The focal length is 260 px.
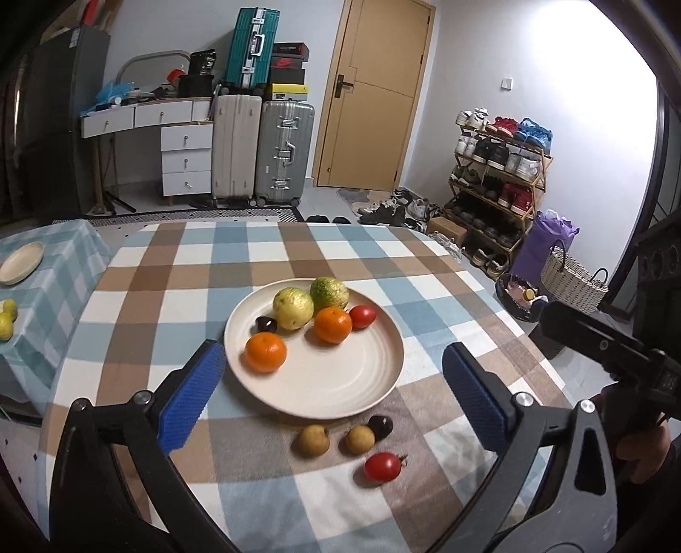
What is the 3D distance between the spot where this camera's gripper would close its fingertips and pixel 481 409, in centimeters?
8.1

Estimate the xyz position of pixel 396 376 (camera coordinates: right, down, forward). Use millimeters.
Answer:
(72, 127, 279)

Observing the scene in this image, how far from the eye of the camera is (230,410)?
230 mm

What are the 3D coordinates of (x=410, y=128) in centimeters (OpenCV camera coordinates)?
(90.8, -164.0, 271.4)

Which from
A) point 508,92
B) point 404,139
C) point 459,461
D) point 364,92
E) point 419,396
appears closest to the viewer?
point 459,461

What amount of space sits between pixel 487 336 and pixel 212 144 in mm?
1853

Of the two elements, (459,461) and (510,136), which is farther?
(510,136)

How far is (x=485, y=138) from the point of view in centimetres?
152.8

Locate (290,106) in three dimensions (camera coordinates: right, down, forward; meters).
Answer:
(-0.295, -1.086, 1.524)

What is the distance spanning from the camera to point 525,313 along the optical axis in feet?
2.52

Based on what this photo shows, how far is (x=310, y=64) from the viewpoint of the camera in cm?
196.0

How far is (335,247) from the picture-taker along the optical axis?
22.12 inches

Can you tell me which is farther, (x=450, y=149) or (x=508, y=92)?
(x=450, y=149)

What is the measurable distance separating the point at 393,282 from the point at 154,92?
7.589 feet

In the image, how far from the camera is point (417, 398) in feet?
0.93

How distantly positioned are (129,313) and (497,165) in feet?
6.51

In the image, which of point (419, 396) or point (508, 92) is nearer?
point (419, 396)

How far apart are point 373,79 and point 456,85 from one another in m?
0.90

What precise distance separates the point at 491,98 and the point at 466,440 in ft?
8.52

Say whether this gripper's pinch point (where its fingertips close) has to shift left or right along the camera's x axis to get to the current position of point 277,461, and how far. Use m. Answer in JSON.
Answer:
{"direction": "left", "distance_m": 0.053}

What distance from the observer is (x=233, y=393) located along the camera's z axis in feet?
0.82

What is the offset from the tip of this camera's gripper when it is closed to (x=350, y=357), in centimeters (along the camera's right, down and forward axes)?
(2.2, 8.1, 19.0)

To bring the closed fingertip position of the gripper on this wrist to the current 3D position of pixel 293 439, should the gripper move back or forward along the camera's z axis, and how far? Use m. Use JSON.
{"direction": "forward", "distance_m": 0.089}

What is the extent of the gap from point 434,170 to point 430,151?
24.5cm

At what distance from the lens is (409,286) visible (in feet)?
1.59

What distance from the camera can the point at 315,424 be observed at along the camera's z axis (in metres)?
0.24

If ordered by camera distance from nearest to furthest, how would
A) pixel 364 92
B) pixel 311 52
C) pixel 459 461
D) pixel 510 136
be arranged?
1. pixel 459 461
2. pixel 510 136
3. pixel 311 52
4. pixel 364 92
